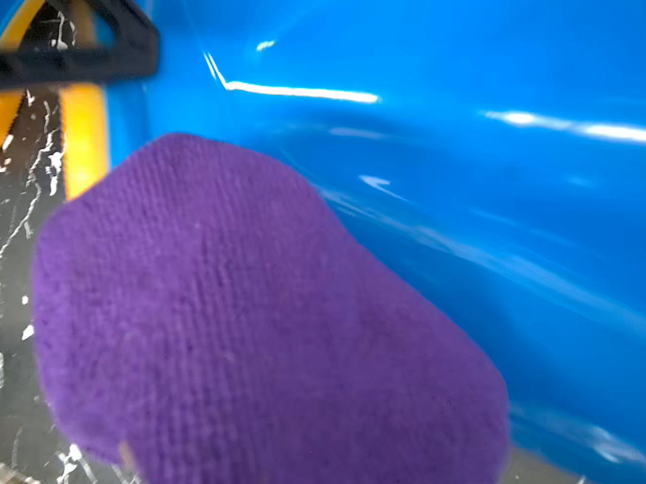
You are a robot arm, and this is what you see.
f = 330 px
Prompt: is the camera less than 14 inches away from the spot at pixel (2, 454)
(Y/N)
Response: Y

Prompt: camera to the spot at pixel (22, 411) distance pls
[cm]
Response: roughly 19.4 centimetres

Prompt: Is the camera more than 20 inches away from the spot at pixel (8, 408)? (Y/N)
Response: N

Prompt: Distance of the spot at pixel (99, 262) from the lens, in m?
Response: roughly 0.056 metres

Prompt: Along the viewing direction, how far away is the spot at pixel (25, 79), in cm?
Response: roughly 7.3 centimetres

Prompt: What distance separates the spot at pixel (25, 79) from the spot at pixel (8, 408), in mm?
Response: roughly 237 millimetres

